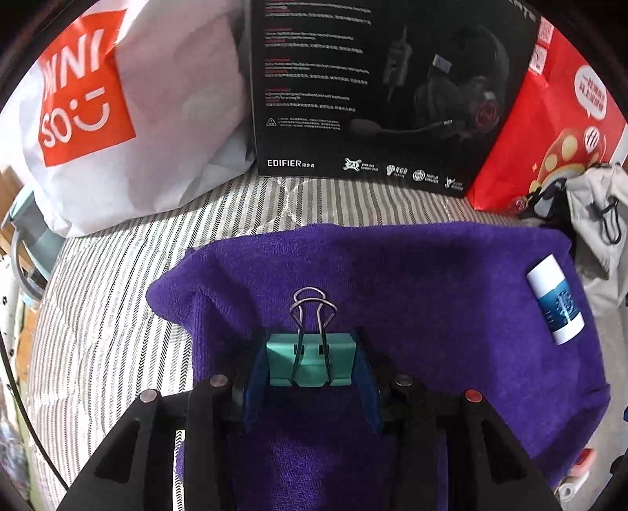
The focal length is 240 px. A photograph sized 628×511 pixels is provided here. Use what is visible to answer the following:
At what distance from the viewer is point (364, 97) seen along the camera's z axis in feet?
0.441

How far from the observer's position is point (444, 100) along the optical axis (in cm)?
12.5

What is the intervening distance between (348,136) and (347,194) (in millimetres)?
51

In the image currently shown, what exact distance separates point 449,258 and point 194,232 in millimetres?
185

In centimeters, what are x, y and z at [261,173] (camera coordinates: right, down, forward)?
(-4.3, -8.7, 19.7)

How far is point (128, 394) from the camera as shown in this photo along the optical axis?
10.6 centimetres

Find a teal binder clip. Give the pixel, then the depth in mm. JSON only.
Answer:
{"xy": [311, 363], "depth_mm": 106}

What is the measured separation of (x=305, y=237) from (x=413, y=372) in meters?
0.096

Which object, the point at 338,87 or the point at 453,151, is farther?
the point at 453,151

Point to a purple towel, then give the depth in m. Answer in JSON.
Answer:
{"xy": [412, 283], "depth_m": 0.144}

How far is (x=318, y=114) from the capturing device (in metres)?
0.149

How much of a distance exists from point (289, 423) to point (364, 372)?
0.050 m

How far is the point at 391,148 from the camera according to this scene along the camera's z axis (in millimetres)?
171

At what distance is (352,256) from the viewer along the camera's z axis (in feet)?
0.428

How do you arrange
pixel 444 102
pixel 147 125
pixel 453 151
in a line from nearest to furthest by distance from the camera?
pixel 147 125 → pixel 444 102 → pixel 453 151

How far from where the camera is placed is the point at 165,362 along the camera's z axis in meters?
0.120

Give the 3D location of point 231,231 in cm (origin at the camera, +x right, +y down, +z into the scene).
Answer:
(-5.9, -3.1, 17.1)

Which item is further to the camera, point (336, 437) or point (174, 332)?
point (174, 332)

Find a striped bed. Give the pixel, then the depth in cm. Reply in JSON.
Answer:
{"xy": [110, 307], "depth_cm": 13.3}

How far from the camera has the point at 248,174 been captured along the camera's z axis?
0.667 ft
